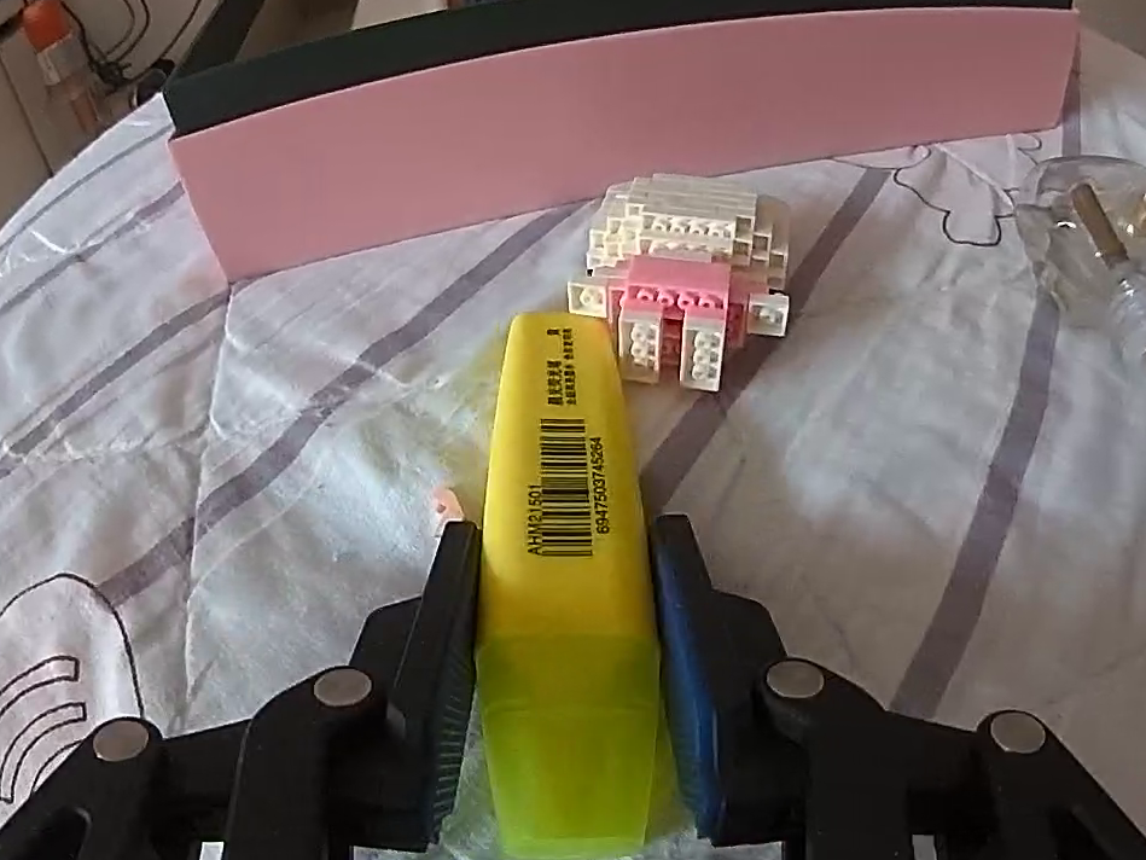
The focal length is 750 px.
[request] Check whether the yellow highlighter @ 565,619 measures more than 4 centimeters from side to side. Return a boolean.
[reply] False
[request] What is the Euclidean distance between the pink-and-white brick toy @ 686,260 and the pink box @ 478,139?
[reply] 7.0 centimeters.
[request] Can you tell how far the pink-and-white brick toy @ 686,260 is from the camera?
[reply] 14.1 centimeters.
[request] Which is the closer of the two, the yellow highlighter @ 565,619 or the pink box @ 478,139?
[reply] The yellow highlighter.
